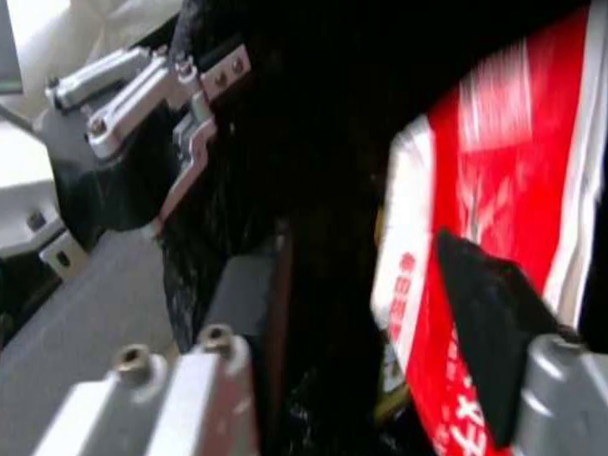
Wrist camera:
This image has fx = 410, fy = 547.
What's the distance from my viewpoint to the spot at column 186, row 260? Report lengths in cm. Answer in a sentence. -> In camera coordinates, the spot at column 186, row 260 has a depth of 22.8 centimeters.
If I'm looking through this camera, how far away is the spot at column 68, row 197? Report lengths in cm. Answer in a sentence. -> The z-distance from the camera to the spot at column 68, row 197 is 17.4 centimeters.
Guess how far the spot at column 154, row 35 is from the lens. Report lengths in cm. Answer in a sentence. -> Seen from the camera, the spot at column 154, row 35 lies at a depth of 48.3 centimeters.
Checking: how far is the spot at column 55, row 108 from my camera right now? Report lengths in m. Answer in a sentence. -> From the lens, the spot at column 55, row 108 is about 0.195 meters away.
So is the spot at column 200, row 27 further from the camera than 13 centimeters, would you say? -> yep
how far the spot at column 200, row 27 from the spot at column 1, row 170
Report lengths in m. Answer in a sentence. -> The vector from the spot at column 200, row 27 to the spot at column 1, row 170 has a length of 0.098 meters.
